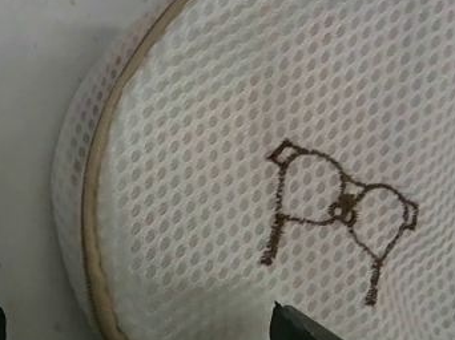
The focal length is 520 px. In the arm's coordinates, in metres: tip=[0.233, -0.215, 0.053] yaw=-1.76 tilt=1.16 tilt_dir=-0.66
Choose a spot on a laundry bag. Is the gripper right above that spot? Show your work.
Laundry bag: at (311, 133)
Where the gripper would land: (136, 315)
Error right in the picture: about 0.036 m
Error up in the picture: about 0.055 m
Picture right, in the arm's axes = (cos(yaw), sin(yaw)) = (cos(-1.76), sin(-1.76)) = (-0.188, -0.982)
Picture up, in the arm's axes = (-sin(yaw), cos(yaw)) = (0.982, -0.188)
Move = error right * picture right + error up * picture up = 0.036 * (-0.188, -0.982) + 0.055 * (0.982, -0.188) = (0.047, -0.046) m
New position = tip + move = (0.233, -0.215) + (0.047, -0.046) = (0.280, -0.261) m
Distance to move = sqrt(0.047^2 + (-0.046)^2) = 0.066 m
Lined up (within 0.02 m)? 0.066 >= 0.02, so no
